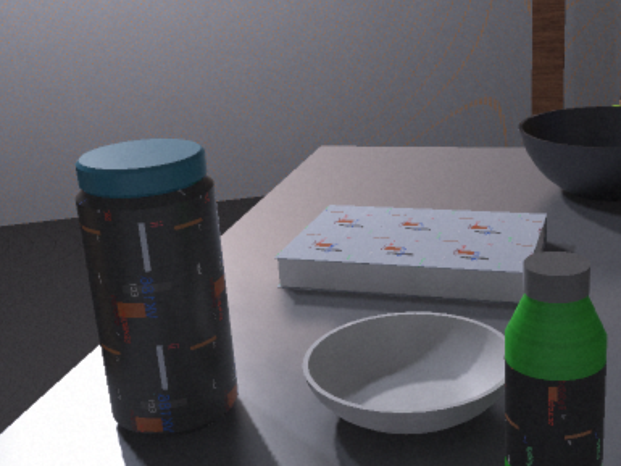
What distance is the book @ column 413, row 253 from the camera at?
26.7 in
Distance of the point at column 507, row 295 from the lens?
25.2 in
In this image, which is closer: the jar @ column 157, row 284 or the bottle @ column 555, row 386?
the bottle
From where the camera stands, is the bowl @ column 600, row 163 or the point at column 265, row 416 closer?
the point at column 265, row 416
